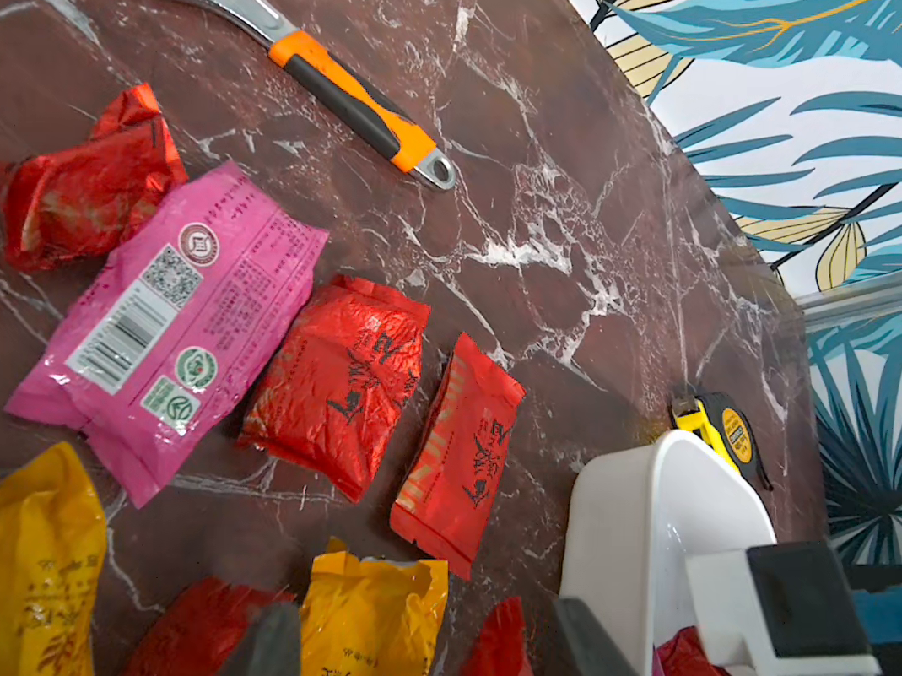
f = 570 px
length (the red sachet at <347, 365>): 81 millimeters
the red sachet at <347, 365> measured width: 55 millimeters
the pink sachet at <161, 348> longest visible dimension: 105 millimeters
distance between the pink sachet at <161, 348> and the red sachet at <347, 365>: 70 millimeters
the red sachet at <347, 365> z distance from camera: 229 millimeters
camera-nearest of the red tea bag at <448, 492> and the pink sachet at <161, 348>: The pink sachet
